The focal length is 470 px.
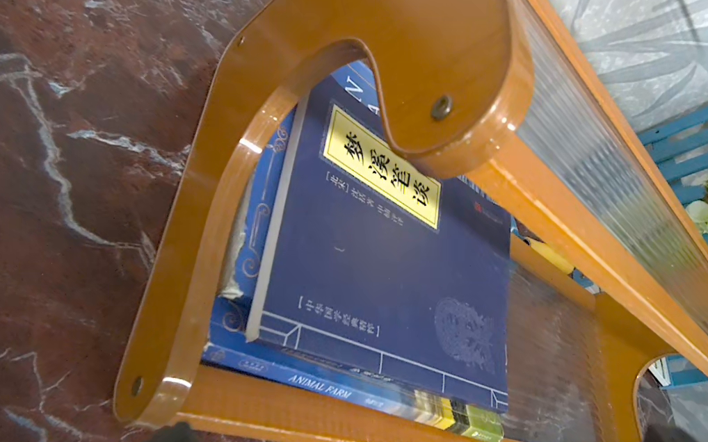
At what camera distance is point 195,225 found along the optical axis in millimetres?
192

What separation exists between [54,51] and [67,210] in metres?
0.067

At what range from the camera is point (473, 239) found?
0.303 meters

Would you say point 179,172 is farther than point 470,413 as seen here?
No

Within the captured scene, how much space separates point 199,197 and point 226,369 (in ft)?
0.213

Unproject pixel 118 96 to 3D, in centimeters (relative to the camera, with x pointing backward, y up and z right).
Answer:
(-22.7, 5.4, -10.5)

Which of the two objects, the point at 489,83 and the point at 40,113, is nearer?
the point at 489,83

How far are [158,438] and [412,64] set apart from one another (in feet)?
0.324

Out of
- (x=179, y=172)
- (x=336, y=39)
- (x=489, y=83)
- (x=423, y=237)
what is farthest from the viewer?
(x=423, y=237)

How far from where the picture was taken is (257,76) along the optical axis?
7.92 inches

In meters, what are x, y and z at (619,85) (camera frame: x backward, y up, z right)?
(-0.567, 0.168, 0.353)

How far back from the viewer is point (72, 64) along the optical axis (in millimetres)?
217

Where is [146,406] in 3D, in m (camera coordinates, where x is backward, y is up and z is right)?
(-0.167, -0.055, -0.065)

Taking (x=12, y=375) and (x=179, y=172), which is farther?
(x=179, y=172)

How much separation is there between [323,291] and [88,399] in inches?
3.54

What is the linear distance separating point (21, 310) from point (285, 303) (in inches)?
3.45

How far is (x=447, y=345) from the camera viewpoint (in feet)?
0.855

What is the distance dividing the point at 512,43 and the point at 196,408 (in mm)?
155

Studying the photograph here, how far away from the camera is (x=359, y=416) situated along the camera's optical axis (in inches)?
9.22

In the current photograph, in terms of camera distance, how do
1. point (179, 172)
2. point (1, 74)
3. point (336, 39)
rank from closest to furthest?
1. point (336, 39)
2. point (1, 74)
3. point (179, 172)

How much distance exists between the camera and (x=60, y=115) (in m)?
0.207

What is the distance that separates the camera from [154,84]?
0.241 metres

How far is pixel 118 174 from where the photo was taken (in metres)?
0.216
